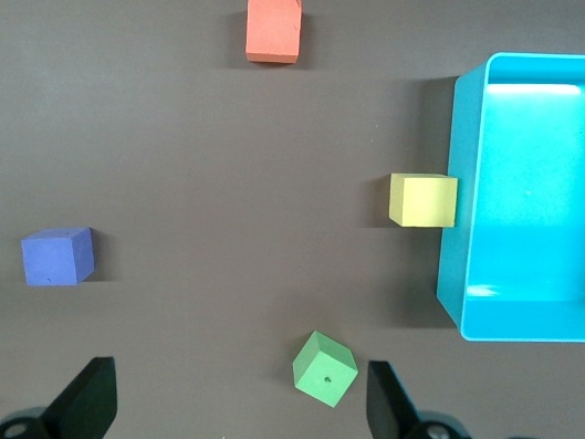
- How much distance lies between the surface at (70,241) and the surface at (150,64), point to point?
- Estimated: 23.8 centimetres.
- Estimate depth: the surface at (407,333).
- 60.7 centimetres or so.
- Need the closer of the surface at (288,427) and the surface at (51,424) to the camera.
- The surface at (51,424) is nearer the lens.
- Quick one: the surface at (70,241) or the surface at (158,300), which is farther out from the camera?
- The surface at (158,300) is the farther one.
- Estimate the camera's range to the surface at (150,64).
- I'd say 52.0 centimetres.
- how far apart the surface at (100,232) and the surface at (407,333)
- Somewhere around 44.3 centimetres.
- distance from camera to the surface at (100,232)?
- Roughly 55.7 centimetres from the viewpoint.
